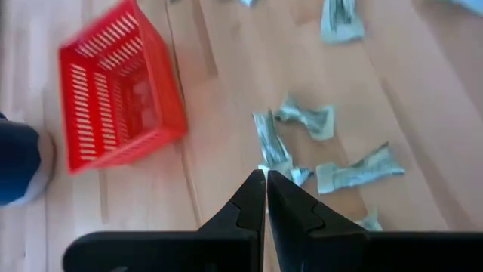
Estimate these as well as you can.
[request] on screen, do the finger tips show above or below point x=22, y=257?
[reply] above
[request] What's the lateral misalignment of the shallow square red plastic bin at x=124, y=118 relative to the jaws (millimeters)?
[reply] left by 149 mm
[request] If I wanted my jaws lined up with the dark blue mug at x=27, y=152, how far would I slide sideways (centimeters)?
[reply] left by 26.6 cm
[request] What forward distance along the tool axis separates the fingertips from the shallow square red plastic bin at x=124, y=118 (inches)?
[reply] 6.9 in
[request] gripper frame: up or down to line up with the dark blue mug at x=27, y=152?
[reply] down
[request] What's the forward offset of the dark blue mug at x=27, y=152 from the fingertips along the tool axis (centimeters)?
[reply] 16.5 cm
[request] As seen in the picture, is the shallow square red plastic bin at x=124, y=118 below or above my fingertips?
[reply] above
